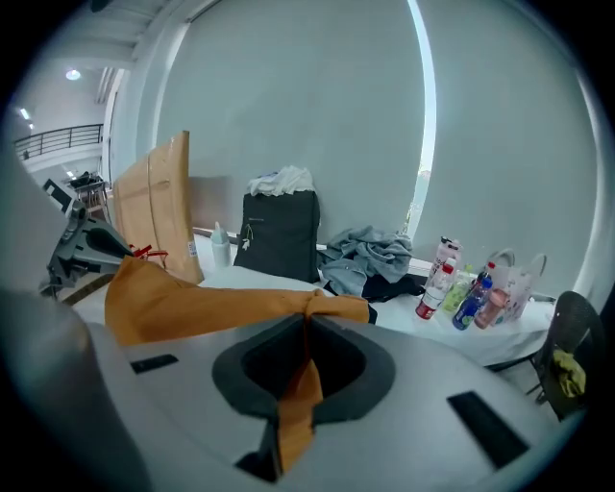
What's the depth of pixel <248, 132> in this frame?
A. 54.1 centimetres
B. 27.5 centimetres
A.

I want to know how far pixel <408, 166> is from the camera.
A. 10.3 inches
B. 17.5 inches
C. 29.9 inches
B.

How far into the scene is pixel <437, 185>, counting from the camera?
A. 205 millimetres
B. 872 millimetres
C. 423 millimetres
C.

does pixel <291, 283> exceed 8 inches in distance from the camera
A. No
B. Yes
B.

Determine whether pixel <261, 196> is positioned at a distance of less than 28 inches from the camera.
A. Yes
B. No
A.

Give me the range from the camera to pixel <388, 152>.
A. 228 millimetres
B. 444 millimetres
B.

